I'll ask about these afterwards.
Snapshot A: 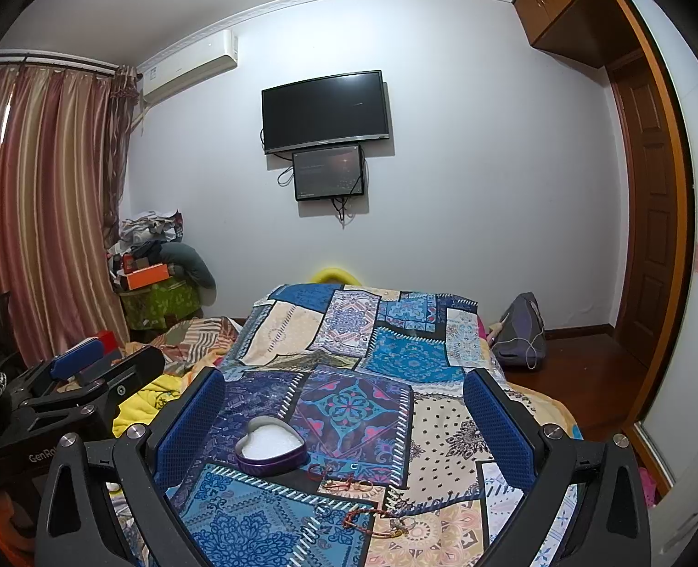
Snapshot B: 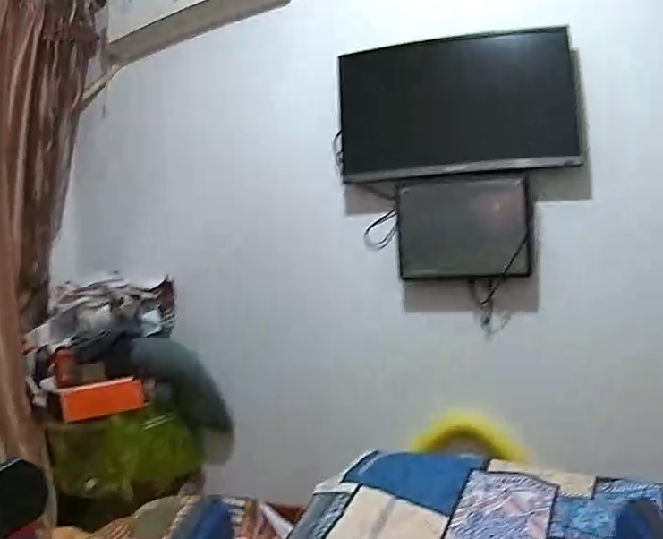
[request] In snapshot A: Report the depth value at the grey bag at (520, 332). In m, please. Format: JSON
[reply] {"value_m": 1.38}
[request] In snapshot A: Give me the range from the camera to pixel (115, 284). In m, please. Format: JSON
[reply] {"value_m": 1.45}
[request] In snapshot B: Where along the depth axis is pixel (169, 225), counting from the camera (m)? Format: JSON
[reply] {"value_m": 2.15}
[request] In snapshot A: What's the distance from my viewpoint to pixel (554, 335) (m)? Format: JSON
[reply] {"value_m": 1.61}
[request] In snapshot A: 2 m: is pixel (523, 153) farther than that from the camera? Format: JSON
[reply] {"value": false}
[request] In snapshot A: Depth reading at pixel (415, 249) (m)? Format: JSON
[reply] {"value_m": 1.63}
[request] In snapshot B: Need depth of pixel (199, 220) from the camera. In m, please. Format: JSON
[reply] {"value_m": 2.08}
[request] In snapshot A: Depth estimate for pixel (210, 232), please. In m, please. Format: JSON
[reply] {"value_m": 1.79}
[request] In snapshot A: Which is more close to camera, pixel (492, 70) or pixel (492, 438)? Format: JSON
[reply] {"value": "pixel (492, 438)"}
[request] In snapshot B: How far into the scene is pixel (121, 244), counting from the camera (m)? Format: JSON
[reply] {"value_m": 2.26}
